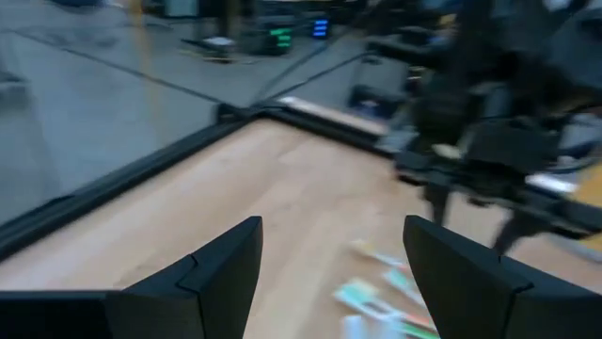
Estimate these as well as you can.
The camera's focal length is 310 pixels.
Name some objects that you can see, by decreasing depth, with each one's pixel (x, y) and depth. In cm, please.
- teal and white tool: [397, 280]; 36.5 cm
- teal and white tool: [356, 294]; 33.6 cm

